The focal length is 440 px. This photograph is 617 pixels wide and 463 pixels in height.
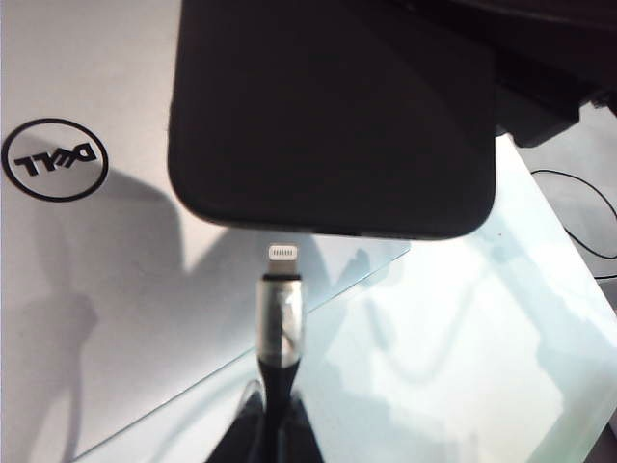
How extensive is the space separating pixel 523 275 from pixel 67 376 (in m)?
0.32

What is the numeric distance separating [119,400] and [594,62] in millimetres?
191

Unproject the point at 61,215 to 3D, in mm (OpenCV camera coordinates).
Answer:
(-106, -7, 183)

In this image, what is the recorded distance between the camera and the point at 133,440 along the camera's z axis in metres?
0.17

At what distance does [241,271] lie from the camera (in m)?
0.21

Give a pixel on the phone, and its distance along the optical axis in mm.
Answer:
(332, 116), 99 mm

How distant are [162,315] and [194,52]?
0.13 metres

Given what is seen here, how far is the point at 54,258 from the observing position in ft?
0.58

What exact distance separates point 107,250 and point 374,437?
0.17 meters

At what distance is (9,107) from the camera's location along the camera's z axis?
188 mm

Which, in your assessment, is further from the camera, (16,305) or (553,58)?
(16,305)

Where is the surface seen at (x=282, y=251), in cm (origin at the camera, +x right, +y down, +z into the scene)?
(-0.8, 0.4, 10.0)

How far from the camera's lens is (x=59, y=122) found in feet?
0.64

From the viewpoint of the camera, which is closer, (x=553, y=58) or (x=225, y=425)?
(x=553, y=58)

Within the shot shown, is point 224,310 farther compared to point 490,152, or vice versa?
point 224,310

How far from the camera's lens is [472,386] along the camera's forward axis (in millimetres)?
282

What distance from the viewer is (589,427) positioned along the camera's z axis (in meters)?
0.32

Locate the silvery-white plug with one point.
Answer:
(282, 254)

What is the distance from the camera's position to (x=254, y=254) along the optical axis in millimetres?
220
